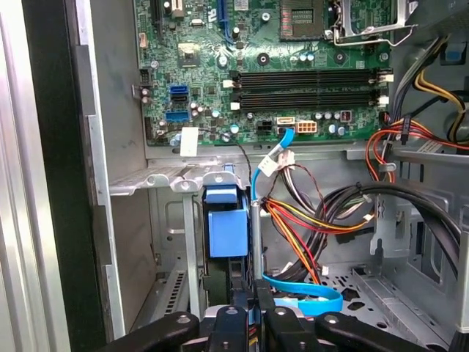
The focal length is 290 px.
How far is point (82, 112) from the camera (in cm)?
13.7
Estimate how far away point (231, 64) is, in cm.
28.0
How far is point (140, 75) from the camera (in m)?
0.272
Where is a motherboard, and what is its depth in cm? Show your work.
Location: (243, 71)
Edges: (140, 73), (388, 66)
Size in the image = √((388 − 140)² + (73 − 66)²) = 248 px
Real size ≈ 24.2 cm
Distance = focal length × real size / size in the image = 290 × 24.2 / 248 = 28.3 cm
